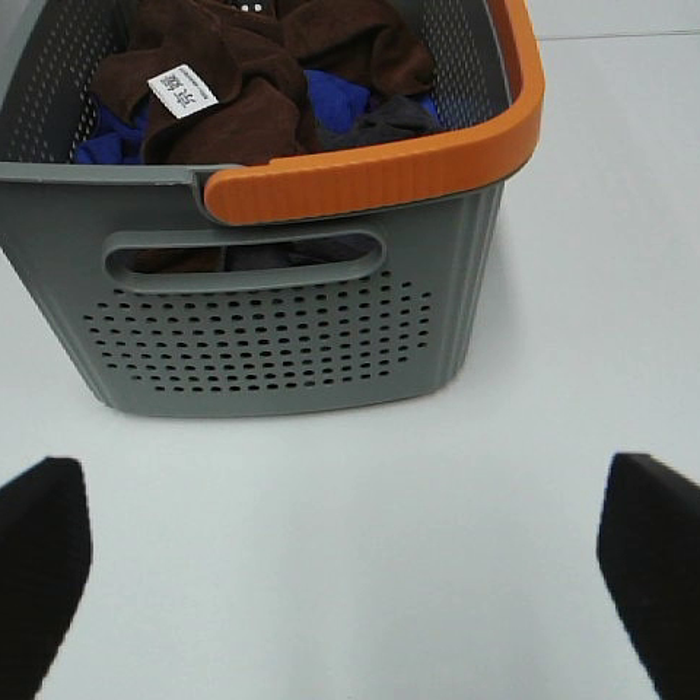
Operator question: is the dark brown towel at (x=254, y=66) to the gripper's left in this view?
Yes.

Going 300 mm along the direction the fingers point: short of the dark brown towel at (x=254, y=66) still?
Yes.

